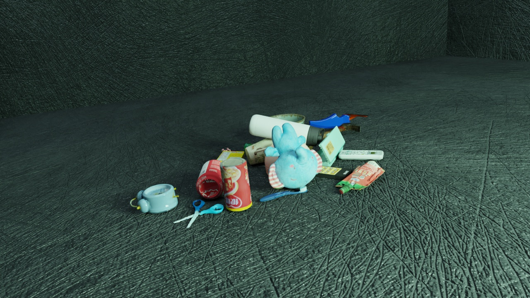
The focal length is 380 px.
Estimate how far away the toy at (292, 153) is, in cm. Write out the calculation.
Edges: (290, 124), (290, 189)
Physical size across the line of sight ≈ 17.3 cm
Apparent size = 189 - 124 = 65 px
Distance = focal length × physical size / apparent size = 380 × 17.3 / 65 = 101.1 cm
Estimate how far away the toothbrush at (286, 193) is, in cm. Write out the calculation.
Edges: (259, 199), (306, 188)
Physical size across the line of sight ≈ 12.6 cm
Apparent size = √((306 - 259)² + (199 - 188)²) = 48 px
Distance = focal length × physical size / apparent size = 380 × 12.6 / 48 = 99.8 cm
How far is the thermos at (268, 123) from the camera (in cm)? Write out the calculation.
Edges: (249, 123), (322, 138)
Physical size across the line of sight ≈ 24.1 cm
Apparent size = √((322 - 249)² + (138 - 123)²) = 75 px
Distance = focal length × physical size / apparent size = 380 × 24.1 / 75 = 122.1 cm
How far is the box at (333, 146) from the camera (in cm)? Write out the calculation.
Edges: (342, 136), (322, 165)
Physical size across the line of sight ≈ 11.3 cm
Apparent size = √((342 - 322)² + (165 - 136)²) = 35 px
Distance = focal length × physical size / apparent size = 380 × 11.3 / 35 = 122.7 cm
